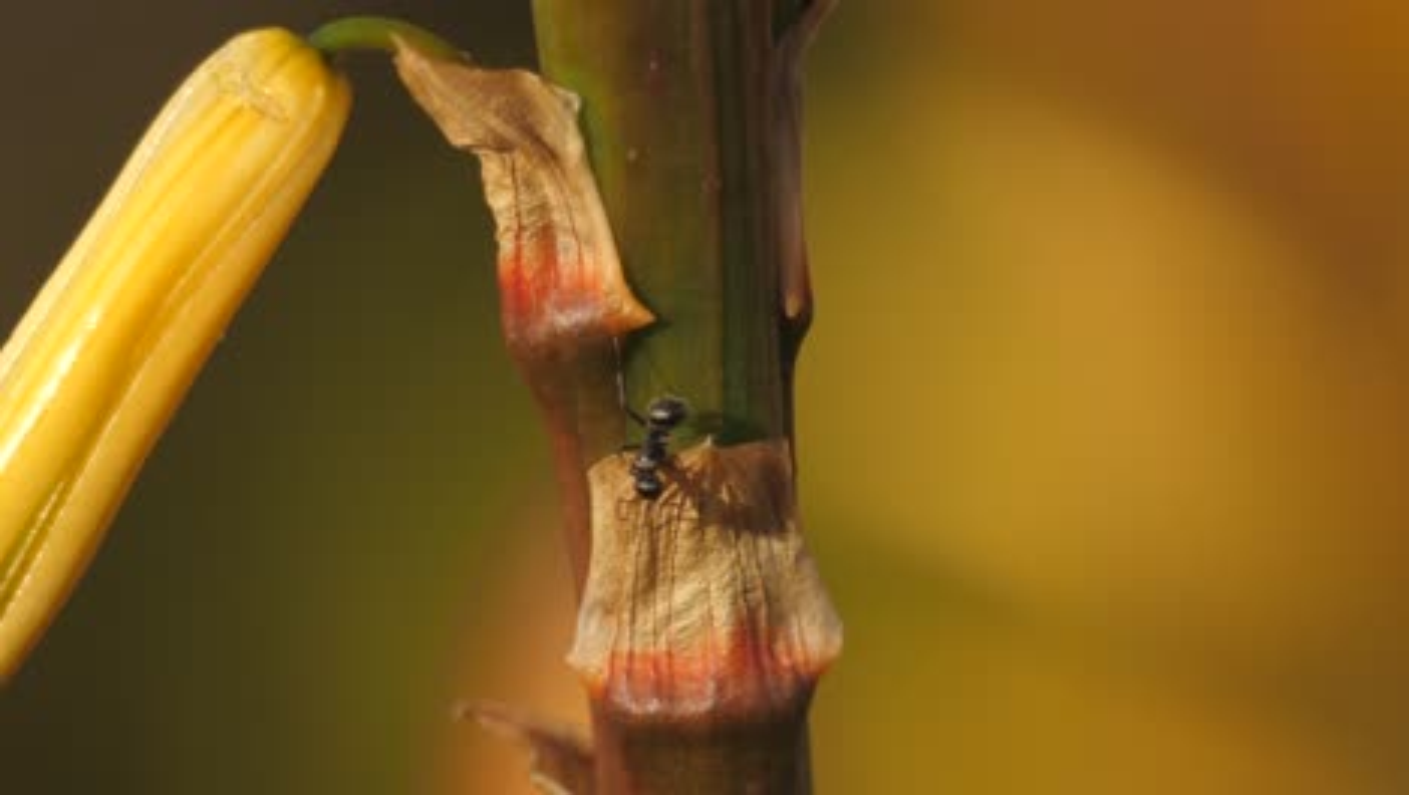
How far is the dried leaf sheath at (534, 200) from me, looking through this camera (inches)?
6 in
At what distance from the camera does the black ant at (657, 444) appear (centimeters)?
15 cm
